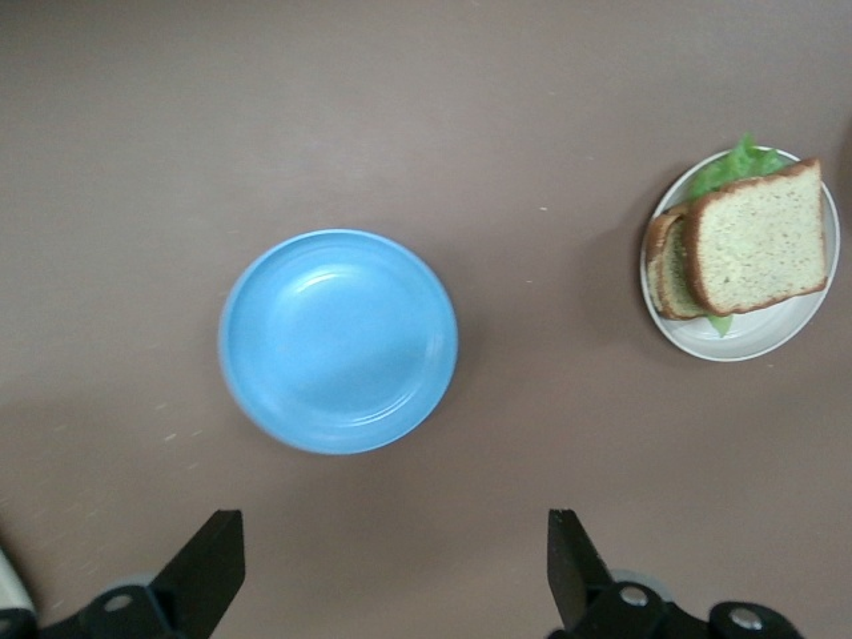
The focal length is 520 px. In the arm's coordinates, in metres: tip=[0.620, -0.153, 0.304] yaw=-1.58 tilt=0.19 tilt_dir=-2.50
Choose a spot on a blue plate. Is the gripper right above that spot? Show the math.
Blue plate: pixel (338, 336)
Spot straight below the gripper: (379, 316)
Offset right in the image ~ -0.037 m
Offset up in the image ~ -0.016 m
Image right, in the arm's axes = (cos(yaw), sin(yaw)) = (cos(-1.58), sin(-1.58)) = (-0.009, -1.000)
Image up, in the arm's axes = (-sin(yaw), cos(yaw)) = (1.000, -0.009)
Move = offset right * image right + offset up * image up = -0.037 * (-0.009, -1.000) + (-0.016) * (1.000, -0.009) = (-0.016, 0.037) m
Goal = tip + move = (0.620, -0.153) + (-0.016, 0.037) = (0.604, -0.116) m
Distance to move = sqrt((-0.016)**2 + 0.037**2) = 0.040 m
Lined up (within 0.02 m)? 0.040 >= 0.02, so no
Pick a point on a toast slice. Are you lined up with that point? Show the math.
Toast slice: pixel (752, 233)
Spot straight below the gripper: (379, 316)
Offset right in the image ~ 0.310 m
Offset up in the image ~ 0.069 m
Image right, in the arm's axes = (cos(yaw), sin(yaw)) = (cos(-1.58), sin(-1.58)) = (-0.009, -1.000)
Image up, in the arm's axes = (-sin(yaw), cos(yaw)) = (1.000, -0.009)
Move = offset right * image right + offset up * image up = 0.310 * (-0.009, -1.000) + 0.069 * (1.000, -0.009) = (0.066, -0.311) m
Goal = tip + move = (0.620, -0.153) + (0.066, -0.311) = (0.686, -0.464) m
Distance to move = sqrt(0.066**2 + (-0.311)**2) = 0.318 m
Lined up (within 0.02 m)? 0.318 >= 0.02, so no
